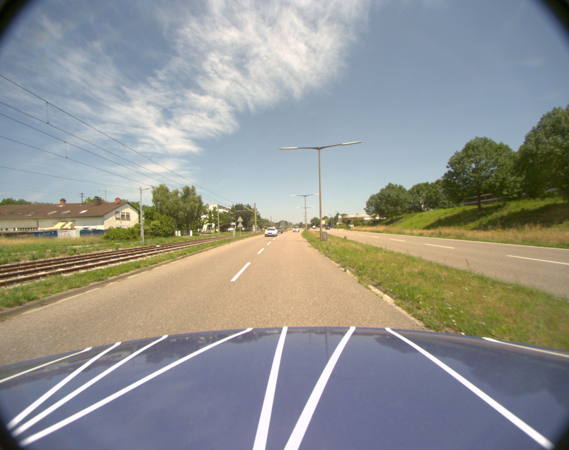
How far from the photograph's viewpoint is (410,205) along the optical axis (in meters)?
59.5

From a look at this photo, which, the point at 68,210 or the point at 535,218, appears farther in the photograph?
the point at 68,210

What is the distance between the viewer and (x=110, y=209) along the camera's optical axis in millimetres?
35112

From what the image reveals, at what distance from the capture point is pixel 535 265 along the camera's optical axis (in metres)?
7.10

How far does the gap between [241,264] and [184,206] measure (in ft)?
146

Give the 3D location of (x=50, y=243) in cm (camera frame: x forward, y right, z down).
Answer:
(2341, -2759, 189)

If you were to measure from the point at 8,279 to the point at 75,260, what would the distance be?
6017 millimetres

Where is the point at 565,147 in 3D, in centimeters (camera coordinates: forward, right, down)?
(1643, 2298, -654)

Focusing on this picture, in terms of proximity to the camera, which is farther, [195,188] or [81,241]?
[195,188]

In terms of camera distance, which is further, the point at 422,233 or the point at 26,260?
the point at 422,233

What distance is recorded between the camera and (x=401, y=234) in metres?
26.3

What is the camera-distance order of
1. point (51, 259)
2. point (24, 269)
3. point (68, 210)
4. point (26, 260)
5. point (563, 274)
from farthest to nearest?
point (68, 210)
point (51, 259)
point (26, 260)
point (24, 269)
point (563, 274)

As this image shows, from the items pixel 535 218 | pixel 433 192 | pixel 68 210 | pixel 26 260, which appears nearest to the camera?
pixel 26 260

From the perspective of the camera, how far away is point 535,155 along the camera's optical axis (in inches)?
720

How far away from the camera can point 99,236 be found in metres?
28.0

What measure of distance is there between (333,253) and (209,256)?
7.22 meters

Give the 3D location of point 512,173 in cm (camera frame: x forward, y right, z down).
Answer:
(2066, 2344, -554)

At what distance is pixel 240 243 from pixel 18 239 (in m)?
37.2

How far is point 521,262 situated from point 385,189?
169ft

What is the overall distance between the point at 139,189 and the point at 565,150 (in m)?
46.8

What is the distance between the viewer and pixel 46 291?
201 inches

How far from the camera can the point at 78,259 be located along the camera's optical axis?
487 inches

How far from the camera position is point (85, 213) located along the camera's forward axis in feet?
110
